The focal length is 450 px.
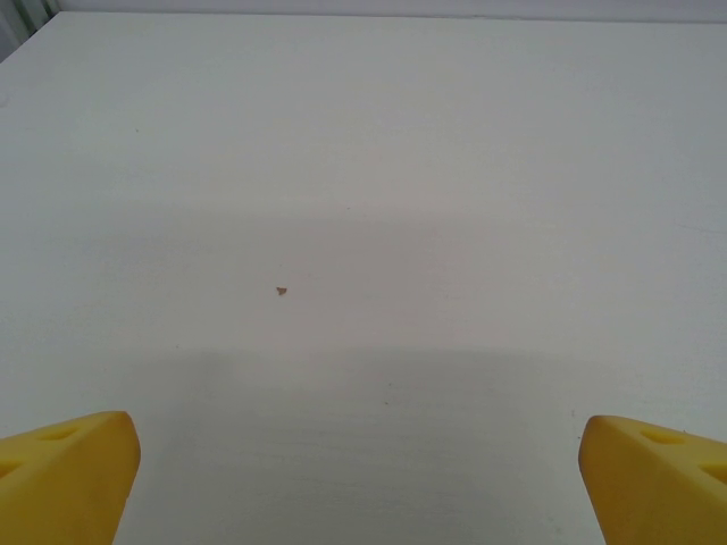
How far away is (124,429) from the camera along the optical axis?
91 mm

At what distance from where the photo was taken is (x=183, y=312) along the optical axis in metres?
0.194

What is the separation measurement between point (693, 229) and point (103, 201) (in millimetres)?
310

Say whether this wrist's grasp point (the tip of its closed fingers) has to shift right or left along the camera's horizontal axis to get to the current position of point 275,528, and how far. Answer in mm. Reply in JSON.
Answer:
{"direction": "left", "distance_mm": 29}

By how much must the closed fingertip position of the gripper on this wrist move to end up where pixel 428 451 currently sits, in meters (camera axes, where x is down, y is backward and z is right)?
(0.029, -0.066, 0.023)

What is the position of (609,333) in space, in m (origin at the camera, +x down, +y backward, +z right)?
(0.026, -0.189, 0.107)

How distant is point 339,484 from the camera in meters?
0.152

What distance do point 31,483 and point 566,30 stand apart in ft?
1.485

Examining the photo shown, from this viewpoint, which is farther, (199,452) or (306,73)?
(306,73)

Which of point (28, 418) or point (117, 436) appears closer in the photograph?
point (117, 436)

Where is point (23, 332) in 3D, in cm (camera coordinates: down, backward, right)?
(2.5, -18.7, -14.3)

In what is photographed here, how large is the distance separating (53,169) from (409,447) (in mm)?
246

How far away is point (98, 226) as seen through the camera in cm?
22.5

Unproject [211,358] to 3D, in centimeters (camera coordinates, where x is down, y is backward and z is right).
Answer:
(3.5, -18.1, -6.0)

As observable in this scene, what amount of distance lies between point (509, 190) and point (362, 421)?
5.99 inches

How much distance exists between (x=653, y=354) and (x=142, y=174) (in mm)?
269

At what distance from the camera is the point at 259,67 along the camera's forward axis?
330 millimetres

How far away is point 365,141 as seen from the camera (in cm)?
27.2

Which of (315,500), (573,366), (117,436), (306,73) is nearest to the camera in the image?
(117,436)

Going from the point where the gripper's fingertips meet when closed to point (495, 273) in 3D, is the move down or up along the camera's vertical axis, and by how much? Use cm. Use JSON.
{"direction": "up", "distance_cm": 3.4}

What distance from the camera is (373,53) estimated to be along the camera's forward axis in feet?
1.135

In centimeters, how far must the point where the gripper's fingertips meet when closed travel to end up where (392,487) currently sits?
7.1

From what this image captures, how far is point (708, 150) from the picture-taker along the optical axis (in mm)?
269

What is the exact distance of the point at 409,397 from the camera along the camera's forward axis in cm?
17.1

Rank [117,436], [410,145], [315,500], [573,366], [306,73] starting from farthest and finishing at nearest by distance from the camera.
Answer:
1. [306,73]
2. [410,145]
3. [573,366]
4. [315,500]
5. [117,436]

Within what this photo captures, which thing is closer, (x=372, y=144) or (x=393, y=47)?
(x=372, y=144)

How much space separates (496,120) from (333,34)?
0.170 metres
